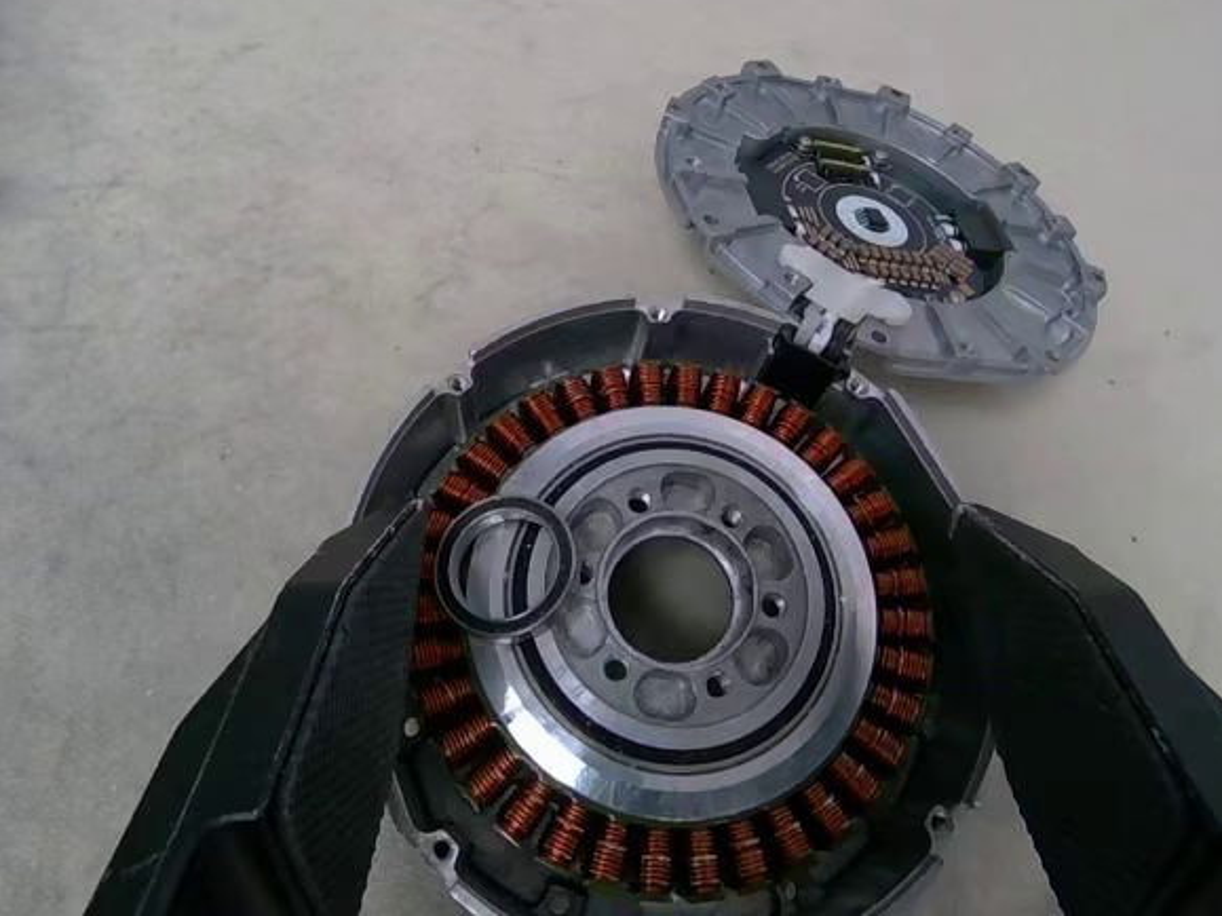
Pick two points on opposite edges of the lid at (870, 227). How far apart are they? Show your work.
Physical span ~ 7.9 cm
Edges: (668, 106), (1080, 354)
Span in the image = sqrt((1080 - 668)**2 + (354 - 106)**2) = 481 px
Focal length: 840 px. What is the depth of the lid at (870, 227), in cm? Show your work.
Depth = focal length * physical span / span in the image = 840 * 7.9 / 481 = 13.8 cm
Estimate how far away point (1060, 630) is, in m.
0.077
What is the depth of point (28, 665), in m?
0.106
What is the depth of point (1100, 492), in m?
0.137
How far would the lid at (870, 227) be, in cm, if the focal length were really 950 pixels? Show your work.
Depth = focal length * physical span / span in the image = 950 * 7.9 / 481 = 15.6 cm
